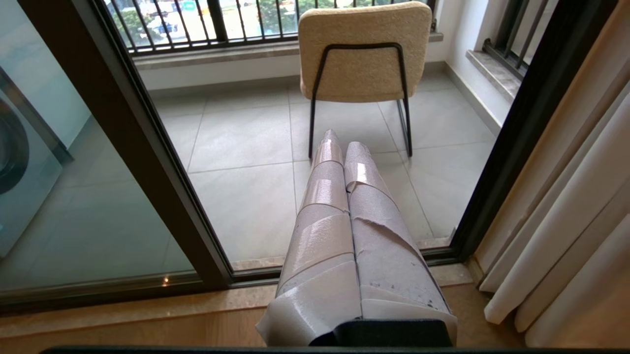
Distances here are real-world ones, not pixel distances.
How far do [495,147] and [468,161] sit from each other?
2.787 feet

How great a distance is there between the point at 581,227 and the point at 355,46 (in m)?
0.984

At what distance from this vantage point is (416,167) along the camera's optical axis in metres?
1.676

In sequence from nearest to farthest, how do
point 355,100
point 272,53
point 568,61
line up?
point 568,61, point 355,100, point 272,53

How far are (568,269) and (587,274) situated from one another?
50 millimetres

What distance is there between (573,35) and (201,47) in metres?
2.091

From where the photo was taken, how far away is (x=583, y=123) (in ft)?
2.064

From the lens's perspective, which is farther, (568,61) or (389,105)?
(389,105)

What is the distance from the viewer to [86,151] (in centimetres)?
72.6

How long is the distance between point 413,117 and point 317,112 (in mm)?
598

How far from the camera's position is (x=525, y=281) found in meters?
0.843

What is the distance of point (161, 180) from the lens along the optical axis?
0.795 meters

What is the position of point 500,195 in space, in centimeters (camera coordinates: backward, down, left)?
(-93.3, 3.2, -55.0)

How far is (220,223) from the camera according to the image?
149.8 centimetres

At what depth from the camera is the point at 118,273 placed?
3.706 ft

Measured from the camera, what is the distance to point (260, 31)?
6.973ft

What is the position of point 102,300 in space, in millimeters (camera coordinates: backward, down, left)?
(-1198, 433, 796)

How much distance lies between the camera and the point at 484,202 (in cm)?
101.7

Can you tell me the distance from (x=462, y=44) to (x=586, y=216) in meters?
1.767

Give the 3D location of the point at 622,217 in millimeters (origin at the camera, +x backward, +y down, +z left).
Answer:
(-587, 59, -573)

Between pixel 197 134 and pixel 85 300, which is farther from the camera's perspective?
pixel 197 134

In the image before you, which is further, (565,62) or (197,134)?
(197,134)

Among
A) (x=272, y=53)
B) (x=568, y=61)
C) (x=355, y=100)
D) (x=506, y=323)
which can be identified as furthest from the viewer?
(x=272, y=53)
